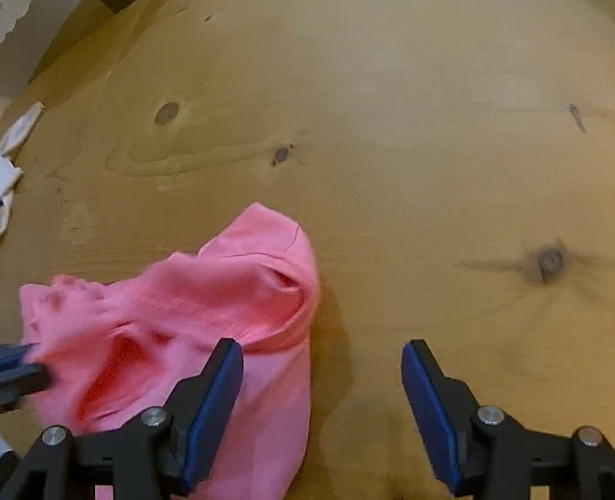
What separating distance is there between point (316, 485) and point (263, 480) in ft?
0.086

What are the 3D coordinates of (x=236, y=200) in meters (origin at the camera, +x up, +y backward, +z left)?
(0.027, -0.191, 0.038)

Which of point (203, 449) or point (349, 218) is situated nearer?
point (203, 449)

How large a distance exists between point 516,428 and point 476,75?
0.526ft

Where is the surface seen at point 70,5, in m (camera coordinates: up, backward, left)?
(0.817, -0.801, 0.803)

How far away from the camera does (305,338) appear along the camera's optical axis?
138 mm

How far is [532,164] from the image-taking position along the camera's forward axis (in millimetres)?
131

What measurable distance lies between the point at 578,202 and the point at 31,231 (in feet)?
1.506

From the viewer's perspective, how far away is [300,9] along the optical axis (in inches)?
8.81

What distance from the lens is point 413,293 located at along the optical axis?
0.139m

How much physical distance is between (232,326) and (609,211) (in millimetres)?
162

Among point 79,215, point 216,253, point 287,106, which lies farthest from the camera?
point 79,215

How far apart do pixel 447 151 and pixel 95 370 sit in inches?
7.38

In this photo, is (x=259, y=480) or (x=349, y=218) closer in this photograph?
(x=259, y=480)

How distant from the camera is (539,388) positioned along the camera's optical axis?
107 mm

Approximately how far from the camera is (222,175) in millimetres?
200

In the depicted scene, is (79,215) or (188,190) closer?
(188,190)

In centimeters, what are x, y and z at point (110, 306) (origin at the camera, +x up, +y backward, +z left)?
(-2.5, -14.6, 9.0)

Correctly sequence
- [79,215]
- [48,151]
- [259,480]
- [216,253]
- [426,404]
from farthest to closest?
[48,151]
[79,215]
[216,253]
[259,480]
[426,404]

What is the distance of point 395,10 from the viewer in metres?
0.187

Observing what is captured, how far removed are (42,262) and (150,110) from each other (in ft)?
0.587

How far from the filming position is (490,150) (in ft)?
0.461

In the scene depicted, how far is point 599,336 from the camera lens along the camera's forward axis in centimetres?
10.1
